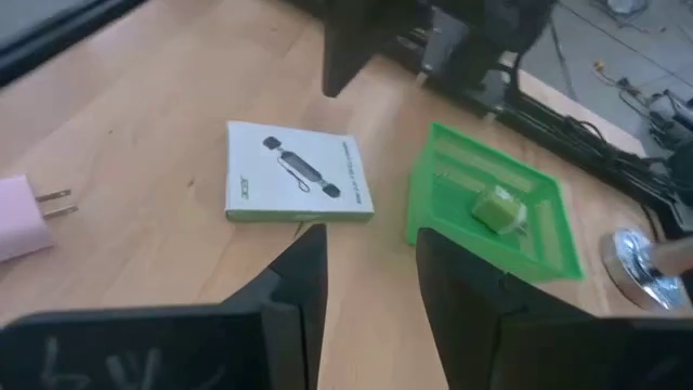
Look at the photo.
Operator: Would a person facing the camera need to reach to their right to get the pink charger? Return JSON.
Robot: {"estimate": "yes"}
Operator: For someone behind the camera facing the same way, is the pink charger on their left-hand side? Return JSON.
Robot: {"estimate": "yes"}
